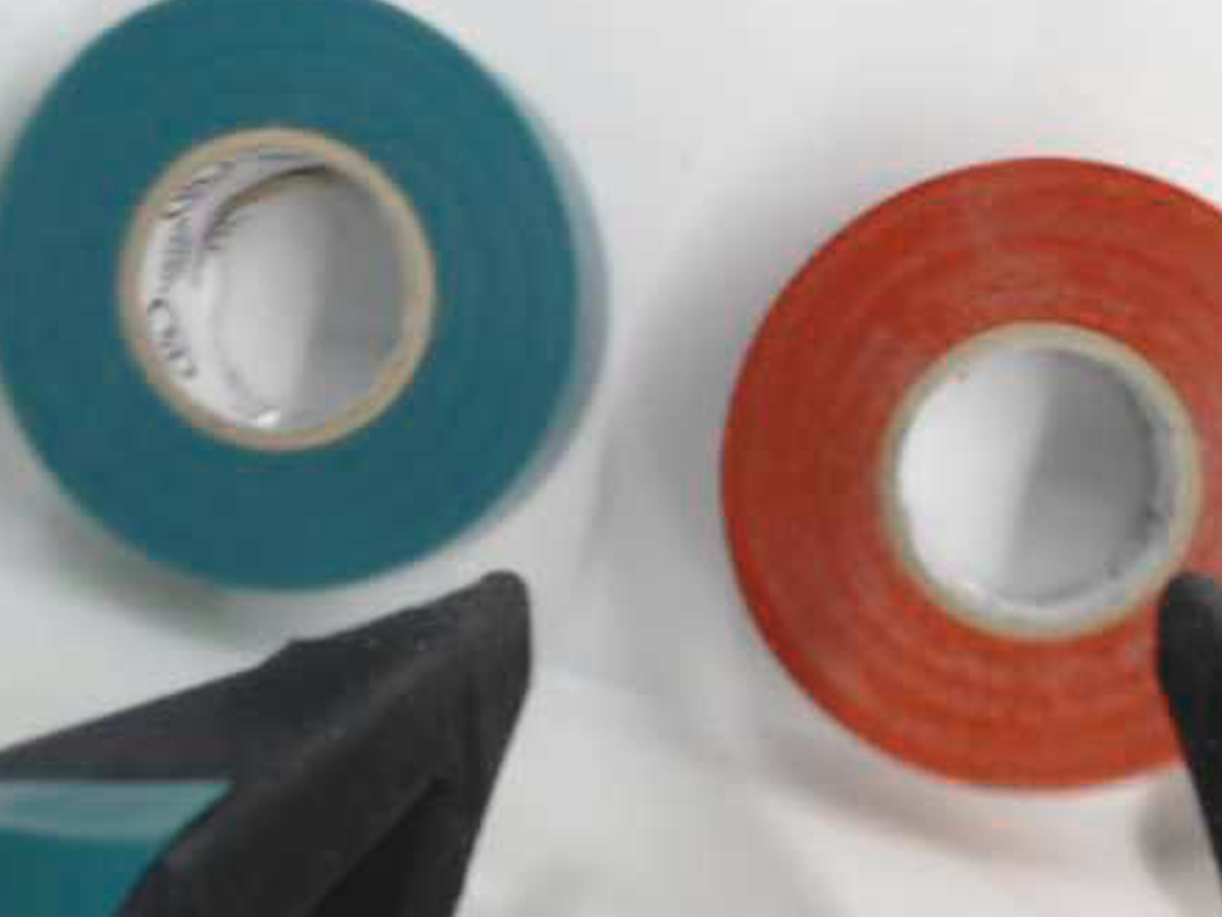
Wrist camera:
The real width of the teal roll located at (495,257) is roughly 7.2 centimeters.
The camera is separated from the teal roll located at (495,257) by 20.5 centimeters.
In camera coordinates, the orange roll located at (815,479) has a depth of 20.2 centimeters.
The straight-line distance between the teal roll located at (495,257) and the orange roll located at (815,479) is 4.5 centimeters.
